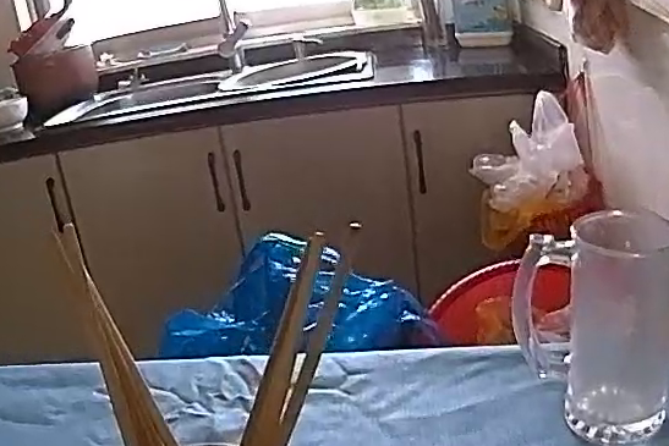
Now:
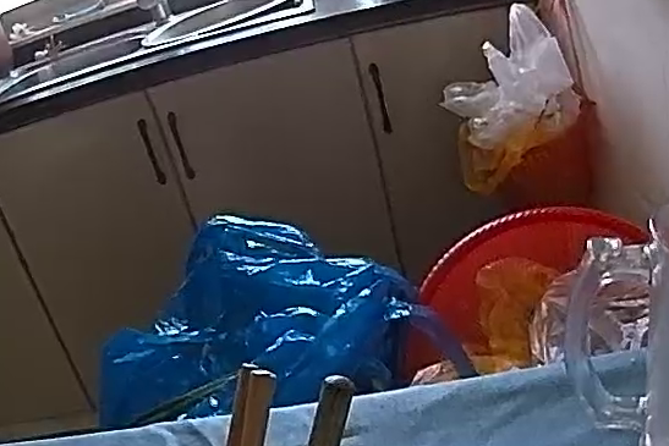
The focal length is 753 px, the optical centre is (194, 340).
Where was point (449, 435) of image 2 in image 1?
[432, 379]
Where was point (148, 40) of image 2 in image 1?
[224, 85]
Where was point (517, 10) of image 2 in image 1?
[543, 97]
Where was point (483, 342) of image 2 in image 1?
hidden
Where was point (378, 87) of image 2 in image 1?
[419, 151]
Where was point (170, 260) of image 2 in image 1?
[217, 281]
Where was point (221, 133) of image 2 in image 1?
[278, 174]
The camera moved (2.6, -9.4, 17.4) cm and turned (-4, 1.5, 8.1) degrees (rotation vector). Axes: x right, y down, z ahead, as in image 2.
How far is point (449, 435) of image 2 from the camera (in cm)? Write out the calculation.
In image 1: (432, 379)
Lens distortion: too large to triangulate
Depth ≈ 42.8 cm
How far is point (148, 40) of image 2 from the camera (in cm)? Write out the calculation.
In image 1: (224, 85)
Lens distortion: too large to triangulate
Depth ≈ 144.0 cm
